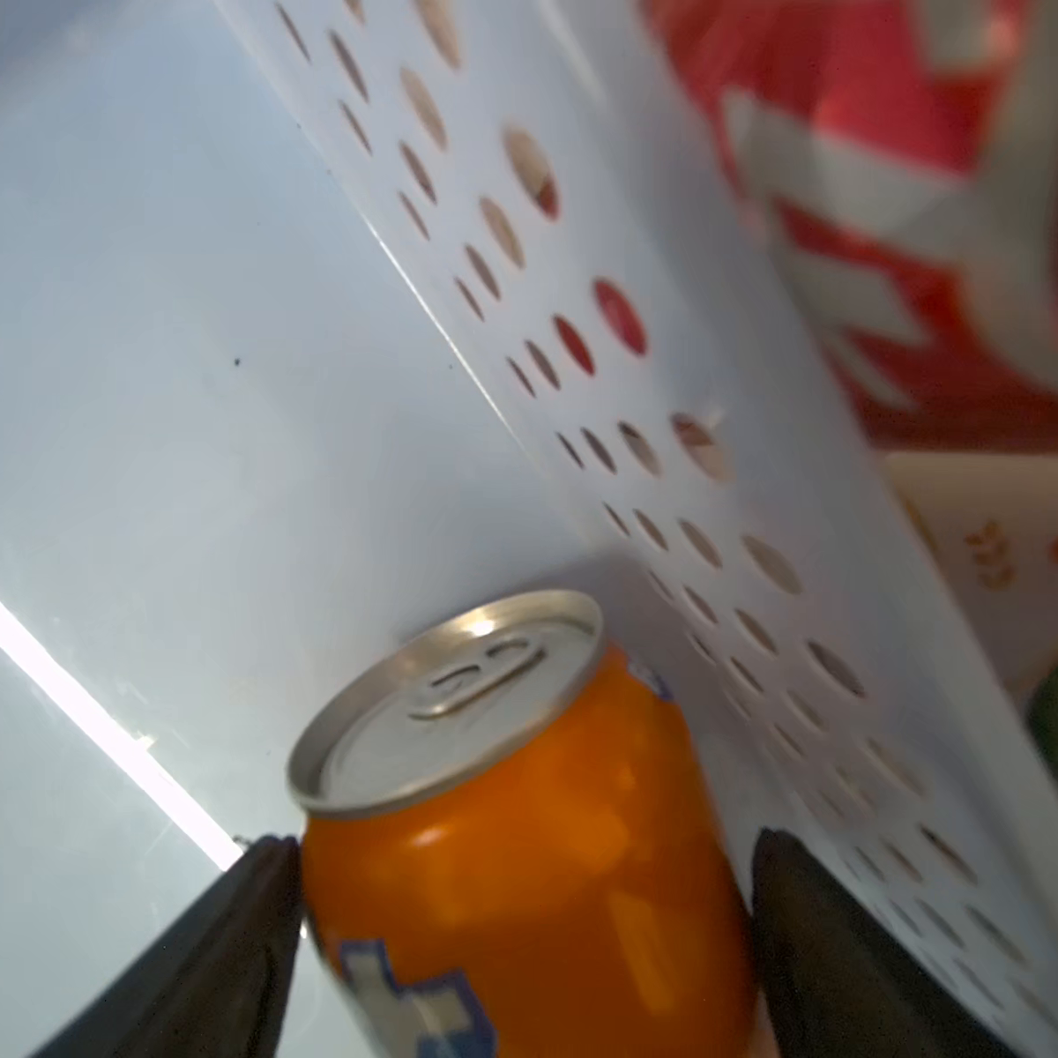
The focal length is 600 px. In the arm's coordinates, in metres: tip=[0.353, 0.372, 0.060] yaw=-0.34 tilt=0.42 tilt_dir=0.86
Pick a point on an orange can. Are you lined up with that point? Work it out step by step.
Orange can: at (508, 788)
Where the gripper would land: (530, 865)
Gap right in the picture ≈ -0.006 m
Gap up in the picture ≈ 0.022 m
Picture right, in the arm's axes = (cos(yaw), sin(yaw)) = (cos(-0.34), sin(-0.34)) = (0.943, -0.333)
Picture up, in the arm's axes = (-sin(yaw), cos(yaw)) = (0.333, 0.943)
Move = gap right × picture right + gap up × picture up = -0.006 × (0.943, -0.333) + 0.022 × (0.333, 0.943) = (0.002, 0.023) m
Target = tip + move = (0.353, 0.372) + (0.002, 0.023) = (0.355, 0.395) m
Distance to move = √(0.002² + 0.023²) = 0.023 m
Lined up (within 0.02 m)? 0.023 ≥ 0.02, so no
